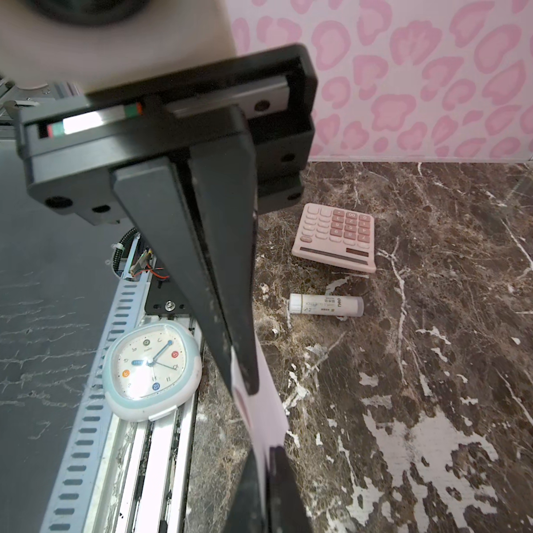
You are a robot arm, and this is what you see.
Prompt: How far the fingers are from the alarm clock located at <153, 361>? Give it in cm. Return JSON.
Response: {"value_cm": 27.5}

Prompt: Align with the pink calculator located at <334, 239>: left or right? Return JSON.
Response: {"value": "right"}

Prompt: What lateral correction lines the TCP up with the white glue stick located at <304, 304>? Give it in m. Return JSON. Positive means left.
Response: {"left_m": -0.055}

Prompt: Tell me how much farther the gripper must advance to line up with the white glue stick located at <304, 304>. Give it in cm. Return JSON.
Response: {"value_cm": 27.0}

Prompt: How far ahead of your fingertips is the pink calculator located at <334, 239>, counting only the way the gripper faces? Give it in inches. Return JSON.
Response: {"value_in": 14.3}

